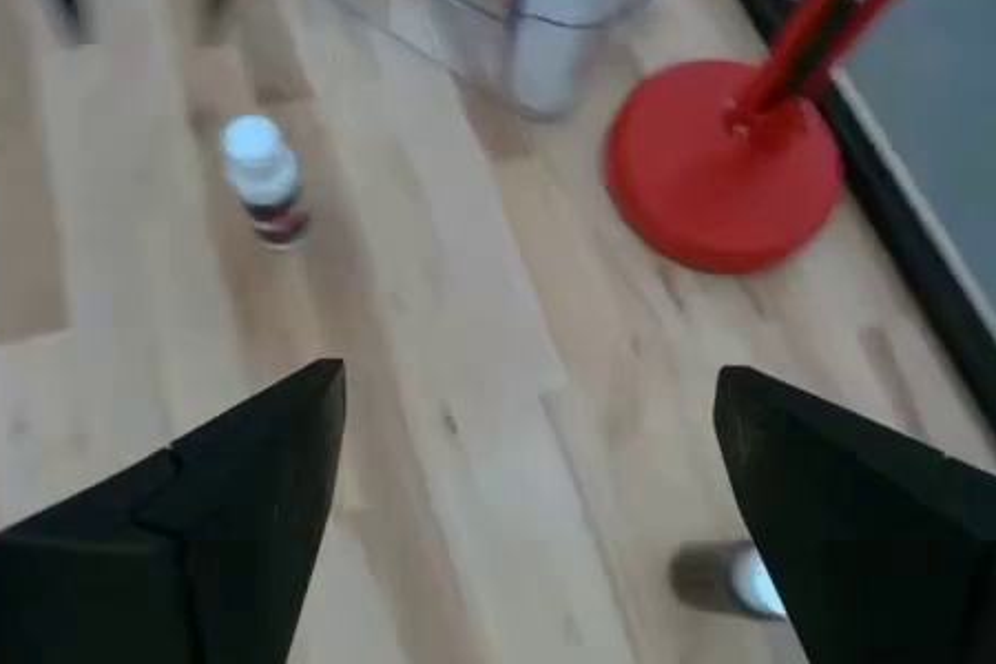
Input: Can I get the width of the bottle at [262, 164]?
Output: 3.3 centimeters
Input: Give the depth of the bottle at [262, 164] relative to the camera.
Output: 34.9 centimeters
